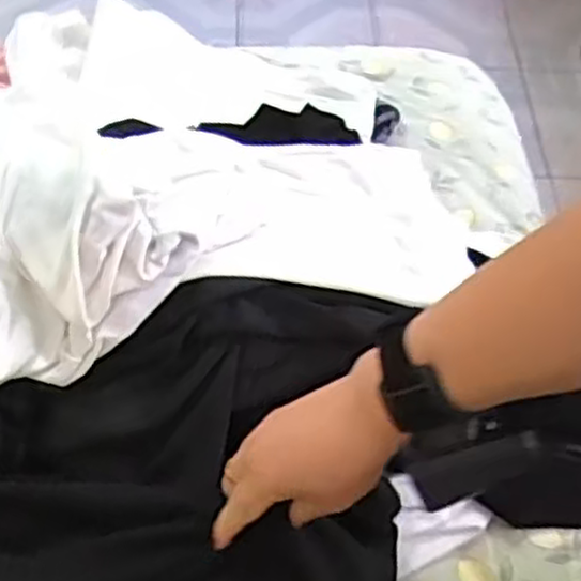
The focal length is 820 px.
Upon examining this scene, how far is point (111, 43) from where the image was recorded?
0.871 m

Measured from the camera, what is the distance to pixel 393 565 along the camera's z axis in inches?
24.29

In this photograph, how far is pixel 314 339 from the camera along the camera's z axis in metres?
0.629

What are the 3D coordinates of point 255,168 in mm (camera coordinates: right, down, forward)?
(-33, -113, 755)

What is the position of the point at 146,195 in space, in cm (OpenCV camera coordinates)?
(-11.6, -7.7, 65.1)

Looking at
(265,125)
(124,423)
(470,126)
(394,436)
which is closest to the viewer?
(394,436)

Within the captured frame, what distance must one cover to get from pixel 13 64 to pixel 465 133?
48.2 cm

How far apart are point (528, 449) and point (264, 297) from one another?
24.3 cm

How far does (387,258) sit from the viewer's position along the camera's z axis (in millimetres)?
689

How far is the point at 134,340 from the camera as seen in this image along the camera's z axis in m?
0.637

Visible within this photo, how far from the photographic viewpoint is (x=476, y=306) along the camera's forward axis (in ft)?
1.411

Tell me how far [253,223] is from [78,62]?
0.310 m

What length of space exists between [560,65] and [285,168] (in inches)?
48.59

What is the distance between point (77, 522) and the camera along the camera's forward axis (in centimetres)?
57.4

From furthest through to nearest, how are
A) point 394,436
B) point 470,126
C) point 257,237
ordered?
point 470,126 → point 257,237 → point 394,436

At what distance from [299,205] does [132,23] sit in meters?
0.315

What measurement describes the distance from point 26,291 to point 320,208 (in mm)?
270

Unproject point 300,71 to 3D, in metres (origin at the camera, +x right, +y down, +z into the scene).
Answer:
(0.010, -0.237, 0.888)

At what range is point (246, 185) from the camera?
0.719 meters

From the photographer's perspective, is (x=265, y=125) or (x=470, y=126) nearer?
(x=265, y=125)

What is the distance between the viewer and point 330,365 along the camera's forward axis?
2.049 feet

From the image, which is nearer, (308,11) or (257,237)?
(257,237)

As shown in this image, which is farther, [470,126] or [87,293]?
[470,126]
